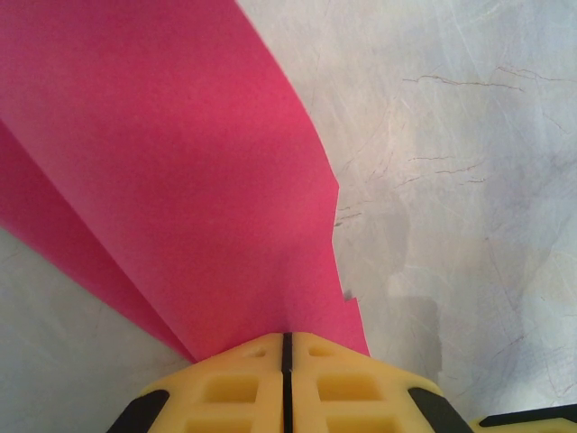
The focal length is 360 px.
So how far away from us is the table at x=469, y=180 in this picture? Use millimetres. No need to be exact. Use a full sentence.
The depth of the table at x=469, y=180 is 132 mm.

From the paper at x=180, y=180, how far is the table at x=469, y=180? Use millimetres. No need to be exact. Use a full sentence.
The straight-line distance between the paper at x=180, y=180 and the table at x=469, y=180 is 108 mm.

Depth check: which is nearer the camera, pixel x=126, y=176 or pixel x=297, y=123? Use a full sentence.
From the camera's viewpoint, the closer of pixel x=126, y=176 and pixel x=297, y=123 is pixel x=126, y=176.

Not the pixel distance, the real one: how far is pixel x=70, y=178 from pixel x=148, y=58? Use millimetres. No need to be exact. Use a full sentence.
Going straight from pixel x=70, y=178 to pixel x=148, y=58 covers 28 mm.

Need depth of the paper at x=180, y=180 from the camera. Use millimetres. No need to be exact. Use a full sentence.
The picture puts the paper at x=180, y=180 at a depth of 76 mm.

